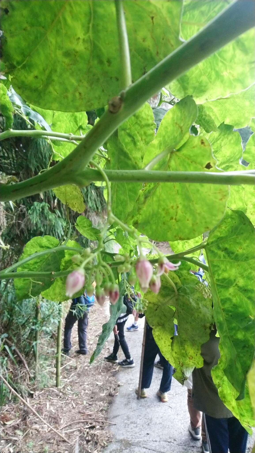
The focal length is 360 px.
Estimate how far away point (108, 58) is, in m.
0.94
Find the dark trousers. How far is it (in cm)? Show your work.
Location: (150, 363)
Opposite edges: (147, 325), (161, 391)
Span in pixels = √((161 - 147)² + (391 - 325)²) = 67 px
Physical span ≈ 69.4 cm
Depth = focal length × physical span / span in pixels = 360 × 69.4 / 67 = 372.9 cm
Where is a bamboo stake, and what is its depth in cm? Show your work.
Location: (58, 349)
Opposite edges: (57, 386), (61, 302)
Span in pixels = √((61 - 57)² + (386 - 302)²) = 84 px
Physical span ≈ 82.3 cm
Depth = focal length × physical span / span in pixels = 360 × 82.3 / 84 = 352.7 cm
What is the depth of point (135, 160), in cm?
112.5
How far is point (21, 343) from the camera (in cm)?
352.1
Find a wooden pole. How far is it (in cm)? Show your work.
Location: (142, 360)
Opposite edges: (138, 399), (144, 316)
Span in pixels = √((144 - 138)² + (399 - 316)²) = 83 px
Physical span ≈ 81.3 cm
Depth = focal length × physical span / span in pixels = 360 × 81.3 / 83 = 352.6 cm
